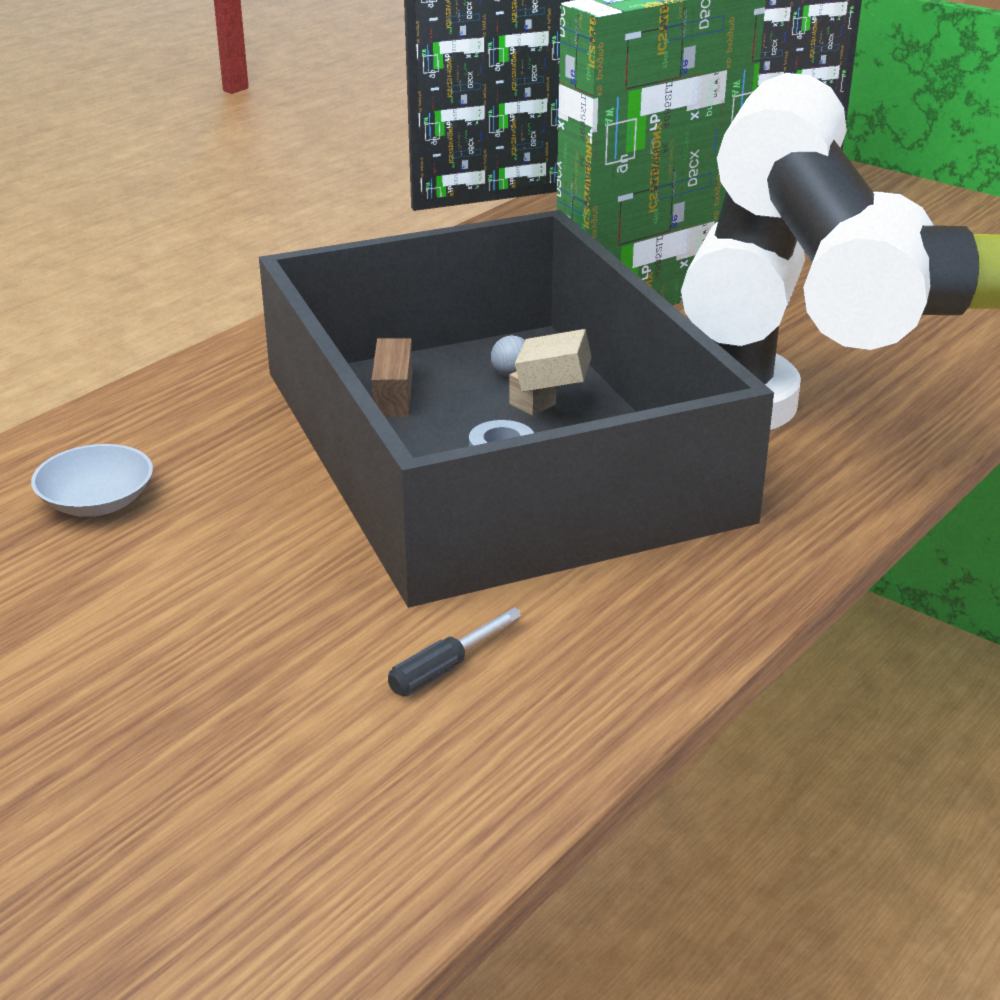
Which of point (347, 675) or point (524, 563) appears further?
point (524, 563)

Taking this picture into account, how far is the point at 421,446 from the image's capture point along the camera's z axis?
4.263ft

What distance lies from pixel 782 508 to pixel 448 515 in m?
0.304

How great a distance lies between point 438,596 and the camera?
1.113m

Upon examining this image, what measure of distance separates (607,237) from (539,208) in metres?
0.336

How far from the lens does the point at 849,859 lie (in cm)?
174.0

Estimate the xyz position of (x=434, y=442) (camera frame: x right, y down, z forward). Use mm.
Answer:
(-57, -50, 1305)

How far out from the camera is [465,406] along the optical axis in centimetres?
135.9

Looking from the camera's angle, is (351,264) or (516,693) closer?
(516,693)

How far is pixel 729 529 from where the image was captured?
3.914 feet

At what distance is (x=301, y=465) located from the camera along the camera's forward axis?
1.278 m

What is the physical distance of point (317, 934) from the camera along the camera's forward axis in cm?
84.8

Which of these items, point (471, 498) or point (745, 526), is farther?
point (745, 526)

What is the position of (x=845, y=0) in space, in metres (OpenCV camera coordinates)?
(0.372, -0.538, 1.607)

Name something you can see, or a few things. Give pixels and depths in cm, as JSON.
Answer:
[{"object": "box", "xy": [553, 360], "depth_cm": 128.6}]

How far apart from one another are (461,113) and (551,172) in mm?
125

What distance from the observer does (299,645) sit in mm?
1070

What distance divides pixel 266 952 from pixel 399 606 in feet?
1.077
